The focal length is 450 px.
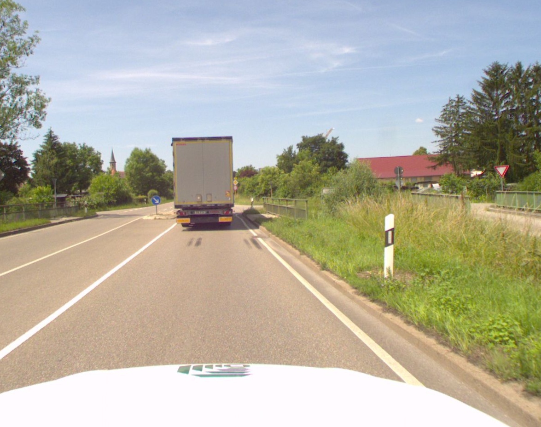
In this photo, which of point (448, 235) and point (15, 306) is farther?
point (448, 235)

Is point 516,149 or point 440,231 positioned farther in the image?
point 516,149

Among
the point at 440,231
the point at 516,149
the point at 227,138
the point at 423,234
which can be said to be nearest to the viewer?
the point at 440,231

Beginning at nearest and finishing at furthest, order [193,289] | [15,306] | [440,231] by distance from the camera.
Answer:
[15,306], [193,289], [440,231]

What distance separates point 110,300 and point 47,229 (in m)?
16.1

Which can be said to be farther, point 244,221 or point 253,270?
point 244,221

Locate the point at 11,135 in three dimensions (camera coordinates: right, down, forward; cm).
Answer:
(-2198, -649, 3456)

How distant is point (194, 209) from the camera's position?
21.9m

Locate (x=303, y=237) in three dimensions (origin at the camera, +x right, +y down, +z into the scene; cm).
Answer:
(76, 63, 1232)

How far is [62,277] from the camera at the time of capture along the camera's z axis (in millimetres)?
8088

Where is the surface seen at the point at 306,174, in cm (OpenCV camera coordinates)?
(397, -482, 5675)

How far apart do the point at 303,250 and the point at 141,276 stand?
4071mm

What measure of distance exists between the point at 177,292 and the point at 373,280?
119 inches

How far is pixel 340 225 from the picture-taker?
14774 millimetres

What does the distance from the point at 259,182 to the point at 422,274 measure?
58.6m

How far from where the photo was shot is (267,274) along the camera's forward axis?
8.71 m

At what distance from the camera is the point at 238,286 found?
751 cm

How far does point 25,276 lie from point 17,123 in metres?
28.7

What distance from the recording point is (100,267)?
9.29 m

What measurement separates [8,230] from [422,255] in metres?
16.7

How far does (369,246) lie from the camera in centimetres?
996

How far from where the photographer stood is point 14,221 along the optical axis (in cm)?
2057

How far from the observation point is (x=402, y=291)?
5990 mm
